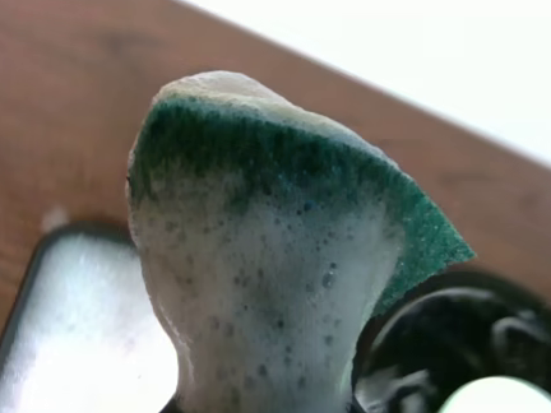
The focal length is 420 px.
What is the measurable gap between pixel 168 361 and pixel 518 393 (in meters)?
0.331

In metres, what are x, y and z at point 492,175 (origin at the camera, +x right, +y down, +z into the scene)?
(0.278, -0.040, 0.537)

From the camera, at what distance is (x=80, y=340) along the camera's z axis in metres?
0.240

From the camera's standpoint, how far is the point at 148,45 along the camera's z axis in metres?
0.392

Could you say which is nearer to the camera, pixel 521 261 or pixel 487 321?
pixel 487 321

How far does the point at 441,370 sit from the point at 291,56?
357 millimetres

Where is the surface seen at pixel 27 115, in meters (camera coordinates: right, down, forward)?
(-0.192, -0.070, 0.312)

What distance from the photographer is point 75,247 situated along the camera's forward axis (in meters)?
0.255

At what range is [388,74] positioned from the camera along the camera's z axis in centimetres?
49.5

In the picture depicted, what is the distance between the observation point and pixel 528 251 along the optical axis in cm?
50.0

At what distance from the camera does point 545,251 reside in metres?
0.513

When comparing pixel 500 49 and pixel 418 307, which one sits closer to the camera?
pixel 418 307

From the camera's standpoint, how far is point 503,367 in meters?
0.400

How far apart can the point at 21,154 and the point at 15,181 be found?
22mm

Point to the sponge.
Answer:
(273,232)

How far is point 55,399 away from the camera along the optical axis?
0.735ft

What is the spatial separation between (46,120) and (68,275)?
0.461 feet

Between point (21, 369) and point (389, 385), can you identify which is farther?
point (389, 385)
